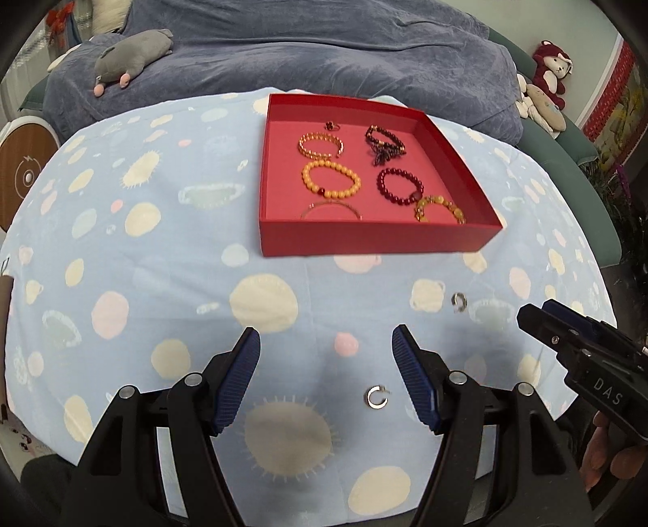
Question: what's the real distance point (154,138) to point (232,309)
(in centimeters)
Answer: 31.0cm

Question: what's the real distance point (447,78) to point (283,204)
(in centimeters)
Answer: 111.9cm

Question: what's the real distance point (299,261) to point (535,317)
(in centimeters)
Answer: 19.2cm

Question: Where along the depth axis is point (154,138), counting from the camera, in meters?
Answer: 0.282m

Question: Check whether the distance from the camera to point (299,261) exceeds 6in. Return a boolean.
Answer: true

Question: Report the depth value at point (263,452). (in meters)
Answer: 0.135m

